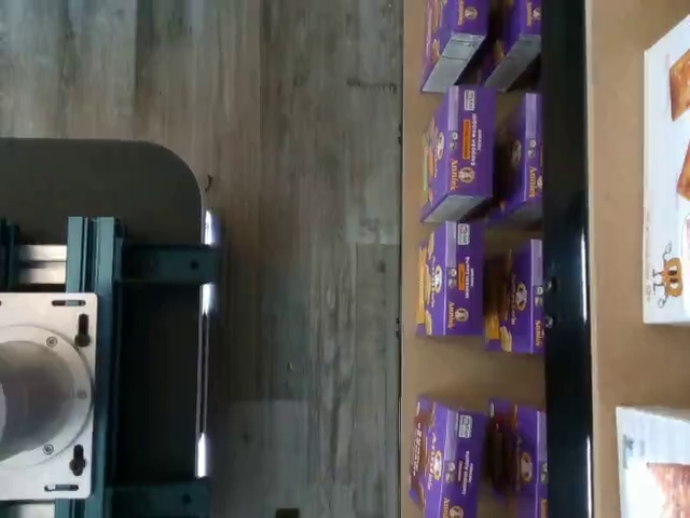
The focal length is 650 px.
The z-distance from the camera to pixel (451, 445) is seventy-six centimetres.
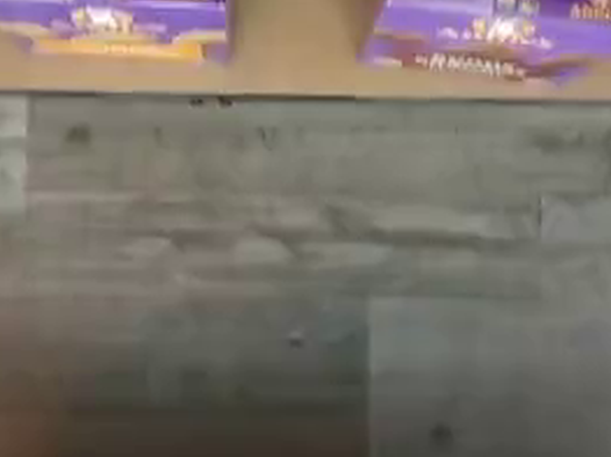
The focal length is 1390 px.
The z-distance from the camera to pixel (547, 381) is one hundred one centimetres.
